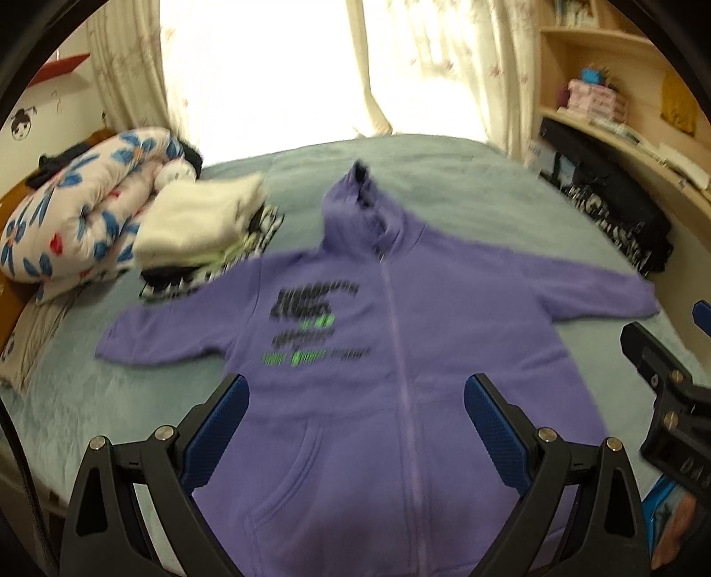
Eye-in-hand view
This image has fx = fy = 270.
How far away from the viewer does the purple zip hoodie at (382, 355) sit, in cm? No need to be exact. 36
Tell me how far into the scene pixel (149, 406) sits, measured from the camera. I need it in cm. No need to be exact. 31
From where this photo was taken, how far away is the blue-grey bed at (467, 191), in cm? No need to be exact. 69
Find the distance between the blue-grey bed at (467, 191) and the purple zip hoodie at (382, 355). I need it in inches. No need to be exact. 23
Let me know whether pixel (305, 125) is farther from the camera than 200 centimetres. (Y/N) N.
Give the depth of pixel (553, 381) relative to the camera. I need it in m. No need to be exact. 0.28
